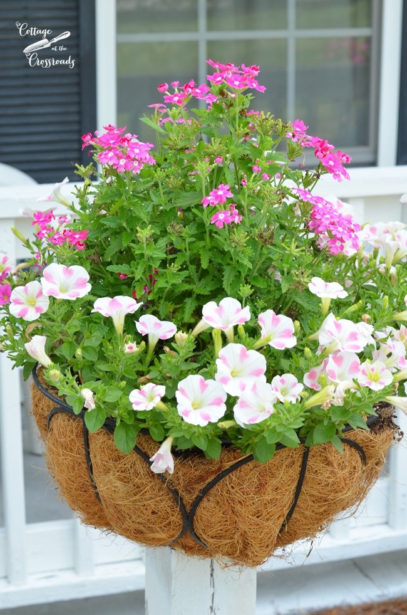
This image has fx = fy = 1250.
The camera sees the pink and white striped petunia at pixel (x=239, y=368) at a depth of 1.3 m.
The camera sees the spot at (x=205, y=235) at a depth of 1.4 m.
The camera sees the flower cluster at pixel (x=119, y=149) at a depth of 1.4 m.
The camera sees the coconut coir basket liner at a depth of 1.3 m.
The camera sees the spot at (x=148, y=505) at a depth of 1.4 m.
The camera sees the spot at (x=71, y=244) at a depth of 1.4 m.
